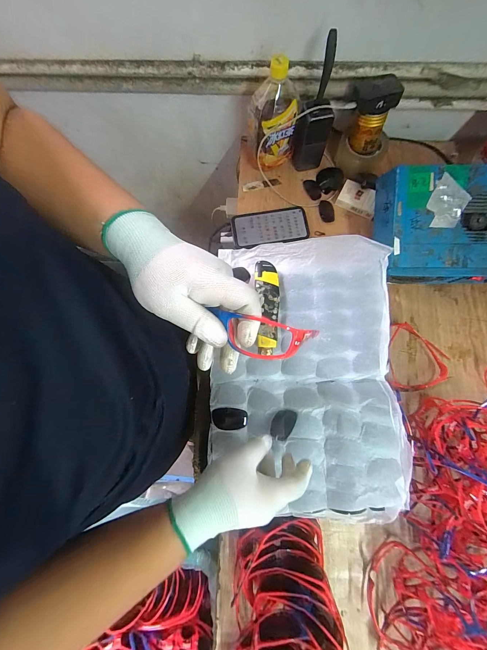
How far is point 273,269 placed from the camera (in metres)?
0.454

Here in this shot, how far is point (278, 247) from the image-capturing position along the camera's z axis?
0.467 metres

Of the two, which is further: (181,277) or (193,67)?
(193,67)

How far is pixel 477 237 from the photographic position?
491 millimetres

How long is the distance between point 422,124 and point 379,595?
3.156ft

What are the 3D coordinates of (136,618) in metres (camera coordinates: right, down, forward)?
(-0.220, 0.603, 0.560)

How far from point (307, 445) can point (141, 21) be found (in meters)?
0.812

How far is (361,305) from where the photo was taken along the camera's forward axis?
45.2cm

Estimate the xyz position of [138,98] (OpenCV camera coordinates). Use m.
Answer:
(-0.219, -0.472, 0.577)

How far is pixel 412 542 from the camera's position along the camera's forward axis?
1.546ft

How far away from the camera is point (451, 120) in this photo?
2.051ft

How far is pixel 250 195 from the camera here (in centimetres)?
64.1

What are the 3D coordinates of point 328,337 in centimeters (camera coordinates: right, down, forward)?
(13.7, 2.1, 44.2)

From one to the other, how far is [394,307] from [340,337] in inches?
8.31

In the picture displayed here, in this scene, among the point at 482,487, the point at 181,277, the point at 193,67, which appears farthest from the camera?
the point at 193,67

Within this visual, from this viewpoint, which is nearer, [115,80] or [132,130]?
[115,80]

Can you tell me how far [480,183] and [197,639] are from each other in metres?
1.037

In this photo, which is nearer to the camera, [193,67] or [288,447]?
[288,447]

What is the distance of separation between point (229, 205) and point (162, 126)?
0.763ft

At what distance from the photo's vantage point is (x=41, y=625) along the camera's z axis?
0.223 metres

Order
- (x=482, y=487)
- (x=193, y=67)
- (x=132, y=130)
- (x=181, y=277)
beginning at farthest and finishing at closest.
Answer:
(x=132, y=130) > (x=193, y=67) > (x=482, y=487) > (x=181, y=277)

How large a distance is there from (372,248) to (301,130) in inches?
11.95

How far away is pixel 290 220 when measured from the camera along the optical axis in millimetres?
611
